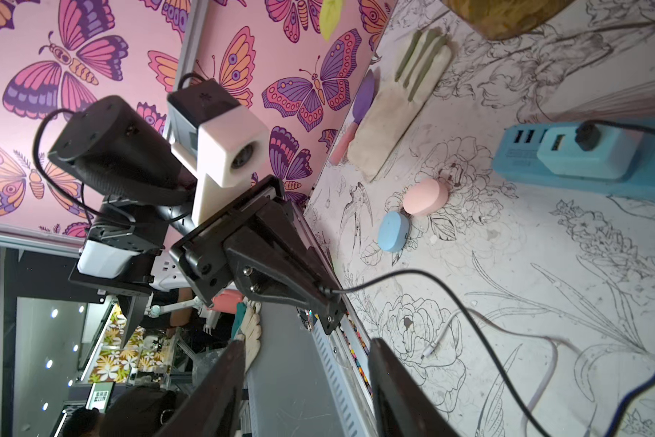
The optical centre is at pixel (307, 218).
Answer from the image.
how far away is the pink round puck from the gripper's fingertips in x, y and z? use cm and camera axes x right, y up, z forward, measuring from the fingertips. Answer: (16.6, 7.3, 24.1)
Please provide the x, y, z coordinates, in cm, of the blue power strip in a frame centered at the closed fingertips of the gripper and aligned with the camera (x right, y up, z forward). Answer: (21.2, 9.5, 14.9)
